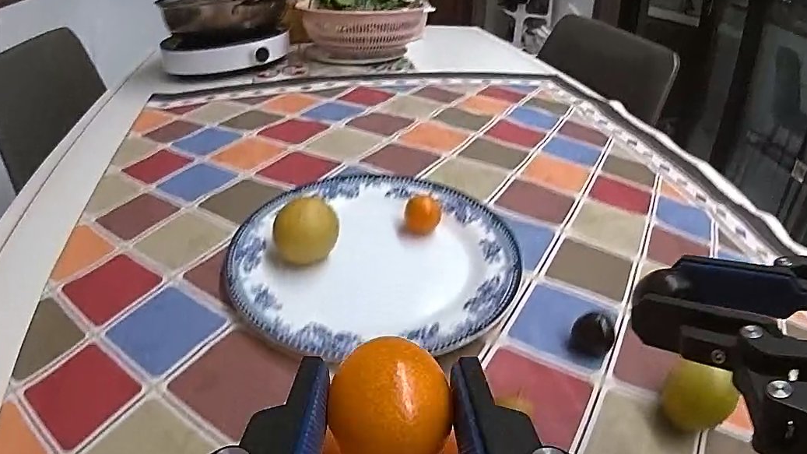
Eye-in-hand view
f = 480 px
the on-screen vertical direction for getting the small orange near 387,410 to the yellow fruit near 306,227 is up
Measured against the yellow fruit near 306,227, the blue-and-white plate near 440,290 falls to the right in the image.
the depth move for the small orange near 387,410 to reach the blue-and-white plate near 440,290, relative to the camera, is farther
toward the yellow fruit near 306,227, the camera-relative depth direction for the small orange near 387,410: farther
